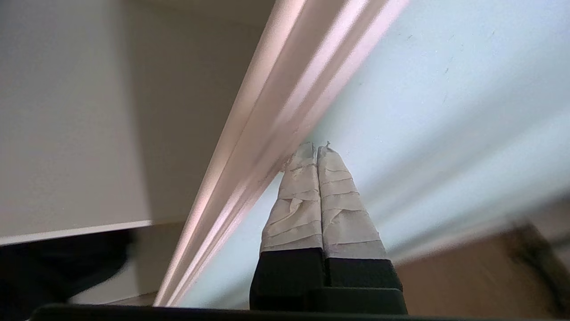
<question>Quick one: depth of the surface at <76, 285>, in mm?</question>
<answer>581 millimetres</answer>
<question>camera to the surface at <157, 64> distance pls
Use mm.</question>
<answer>546 millimetres</answer>
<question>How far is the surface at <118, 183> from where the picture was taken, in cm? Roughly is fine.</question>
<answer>39 centimetres</answer>
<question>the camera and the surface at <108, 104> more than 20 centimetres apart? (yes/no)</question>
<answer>yes</answer>
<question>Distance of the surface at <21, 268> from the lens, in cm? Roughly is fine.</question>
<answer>53 centimetres</answer>
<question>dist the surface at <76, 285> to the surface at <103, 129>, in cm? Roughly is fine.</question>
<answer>37 centimetres</answer>
